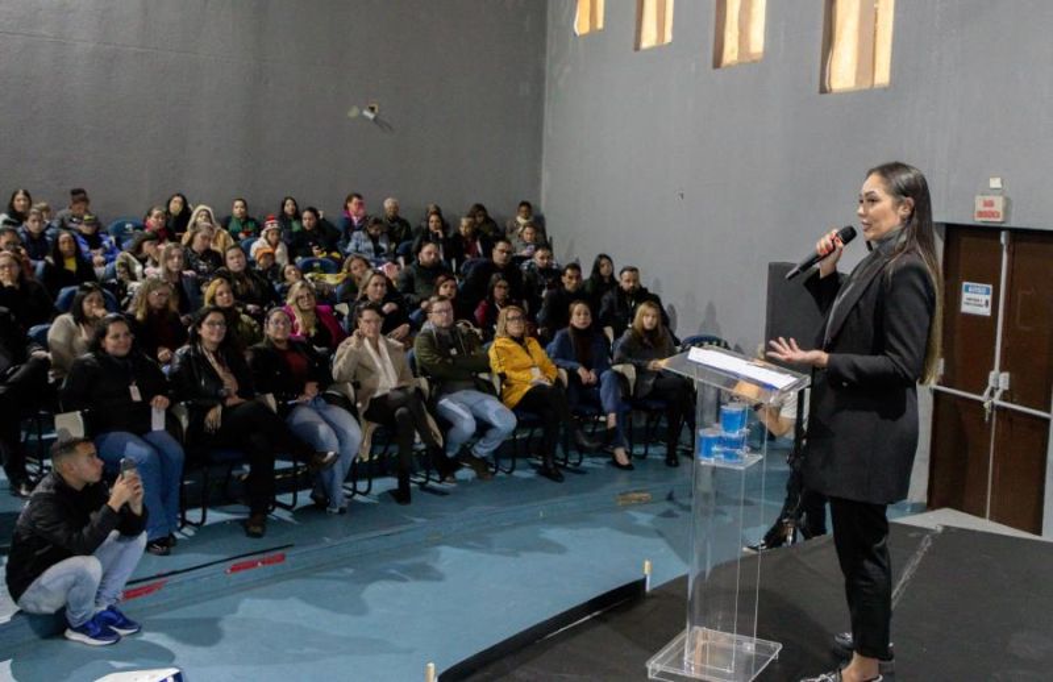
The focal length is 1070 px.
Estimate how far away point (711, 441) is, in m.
2.775
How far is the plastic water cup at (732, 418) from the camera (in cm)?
276.6
